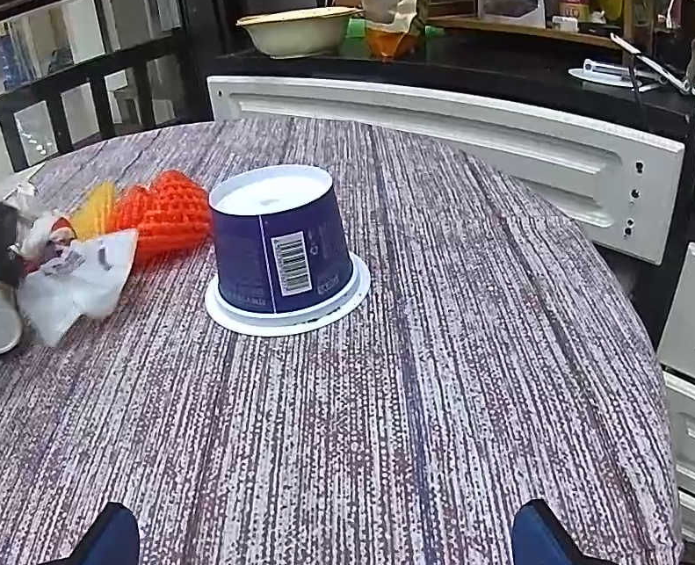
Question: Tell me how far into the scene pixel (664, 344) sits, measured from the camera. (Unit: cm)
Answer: Approx. 59.2 cm

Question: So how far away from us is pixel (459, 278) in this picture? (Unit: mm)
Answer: Approx. 295 mm

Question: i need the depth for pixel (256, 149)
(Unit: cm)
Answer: Approx. 51.5 cm

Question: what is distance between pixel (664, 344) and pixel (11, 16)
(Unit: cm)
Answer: Approx. 131.2 cm

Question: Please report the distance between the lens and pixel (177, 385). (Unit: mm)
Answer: Approx. 241 mm

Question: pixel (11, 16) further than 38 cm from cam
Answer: Yes

